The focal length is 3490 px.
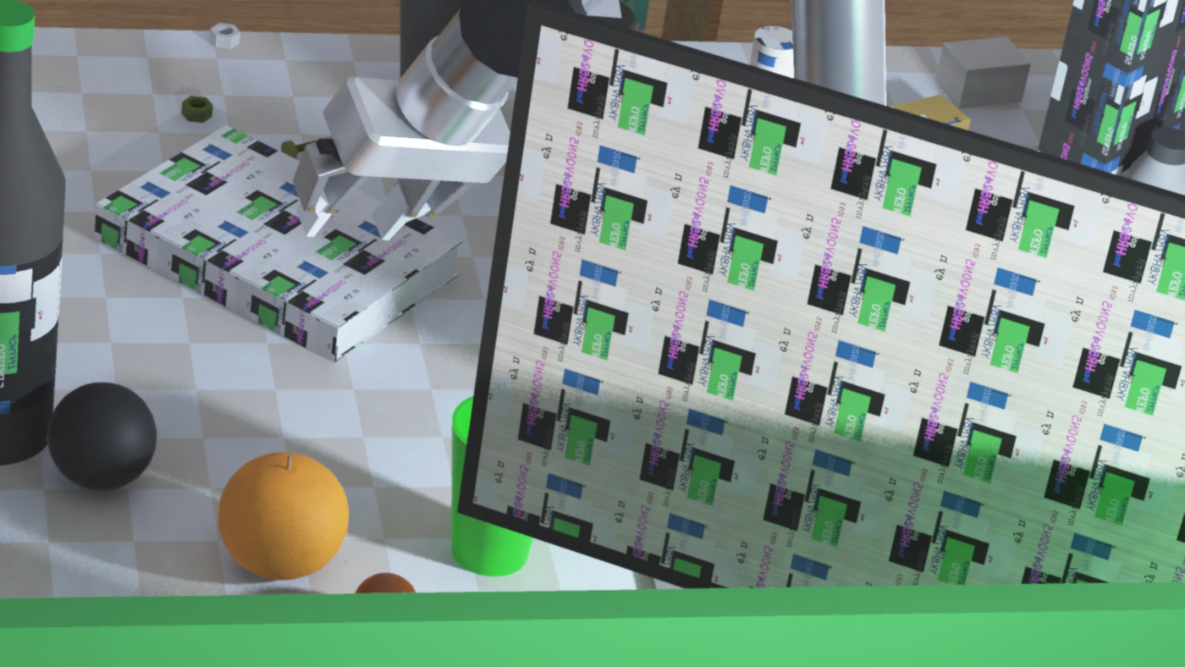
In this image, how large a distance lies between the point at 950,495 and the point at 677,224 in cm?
20.8

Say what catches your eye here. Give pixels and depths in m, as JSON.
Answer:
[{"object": "block", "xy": [983, 72], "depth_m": 2.650}, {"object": "ball", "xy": [101, 436], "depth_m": 2.105}]

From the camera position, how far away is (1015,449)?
1.845 m

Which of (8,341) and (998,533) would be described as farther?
(8,341)

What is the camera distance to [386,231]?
2191 millimetres

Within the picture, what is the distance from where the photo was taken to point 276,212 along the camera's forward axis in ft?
7.780

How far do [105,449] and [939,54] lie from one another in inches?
34.92

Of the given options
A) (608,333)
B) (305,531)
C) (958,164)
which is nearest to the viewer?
(958,164)

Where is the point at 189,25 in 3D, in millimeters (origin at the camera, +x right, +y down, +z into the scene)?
(-456, -348, 3950)

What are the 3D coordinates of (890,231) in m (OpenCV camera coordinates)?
(0.154, -0.053, 1.803)

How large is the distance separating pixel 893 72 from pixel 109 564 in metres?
0.866

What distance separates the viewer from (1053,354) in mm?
1807

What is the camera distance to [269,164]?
2.419 metres

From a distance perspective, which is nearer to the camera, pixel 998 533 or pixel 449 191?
pixel 998 533

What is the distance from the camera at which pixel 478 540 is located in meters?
2.112

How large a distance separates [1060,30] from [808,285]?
2440 millimetres

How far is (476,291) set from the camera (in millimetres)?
2377

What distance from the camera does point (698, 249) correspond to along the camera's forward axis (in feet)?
6.067
